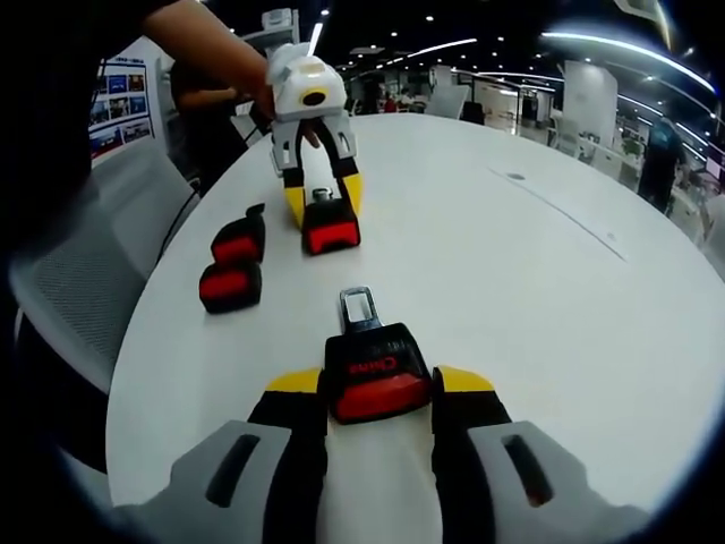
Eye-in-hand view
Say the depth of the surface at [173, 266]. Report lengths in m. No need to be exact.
approximately 0.25 meters
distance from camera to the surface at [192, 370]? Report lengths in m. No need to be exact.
approximately 0.14 meters
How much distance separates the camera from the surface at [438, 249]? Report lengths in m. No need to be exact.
approximately 0.24 meters
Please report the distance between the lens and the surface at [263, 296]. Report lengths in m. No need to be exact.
approximately 0.20 meters
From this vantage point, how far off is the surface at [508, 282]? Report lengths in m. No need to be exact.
approximately 0.19 meters
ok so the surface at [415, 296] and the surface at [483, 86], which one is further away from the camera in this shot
the surface at [483, 86]
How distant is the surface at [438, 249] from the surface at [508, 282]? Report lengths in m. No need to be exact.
approximately 0.08 meters
